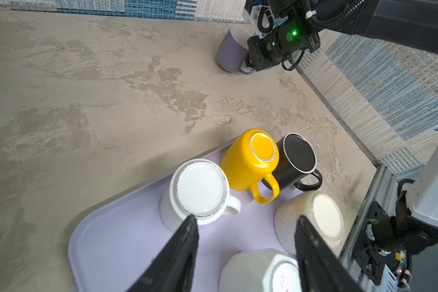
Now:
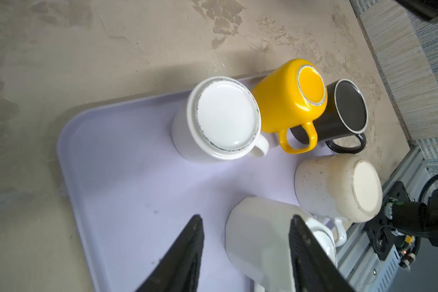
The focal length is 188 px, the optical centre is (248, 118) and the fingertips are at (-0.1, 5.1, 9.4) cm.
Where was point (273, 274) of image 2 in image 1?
out of view
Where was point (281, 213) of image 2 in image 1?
[265, 260]
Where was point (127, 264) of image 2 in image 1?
out of view
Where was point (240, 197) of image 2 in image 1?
[227, 255]
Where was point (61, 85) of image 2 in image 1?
[68, 198]
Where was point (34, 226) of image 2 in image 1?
out of view
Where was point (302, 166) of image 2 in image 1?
[278, 212]
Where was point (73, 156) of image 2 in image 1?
[81, 255]
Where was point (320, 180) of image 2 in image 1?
[291, 220]
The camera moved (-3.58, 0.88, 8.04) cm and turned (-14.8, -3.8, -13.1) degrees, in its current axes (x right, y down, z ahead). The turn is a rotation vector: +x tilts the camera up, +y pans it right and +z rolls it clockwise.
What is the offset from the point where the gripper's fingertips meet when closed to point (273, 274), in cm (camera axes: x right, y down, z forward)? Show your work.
In image 1: out of view, so can't triangulate
Estimated depth ~ 16.2 cm
Right of the camera ~ 2.1 cm
Down from the camera ~ 12.6 cm
Offset = (right, down, depth) - fingertips = (2.1, 12.6, 16.2) - (-0.1, 5.1, 9.4) = (2.2, 7.5, 6.8) cm
Between the fingers? no
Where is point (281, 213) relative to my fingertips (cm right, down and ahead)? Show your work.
In image 1: (265, 260)
Lens distortion: small, but non-square pixels can throw off triangulation
Estimated depth ~ 19.1 cm
Right of the camera ~ 3.3 cm
Down from the camera ~ 9.0 cm
Offset = (right, down, depth) - fingertips = (3.3, 9.0, 19.1) - (-0.1, 5.1, 9.4) = (3.4, 3.9, 9.7) cm
Between the fingers? no
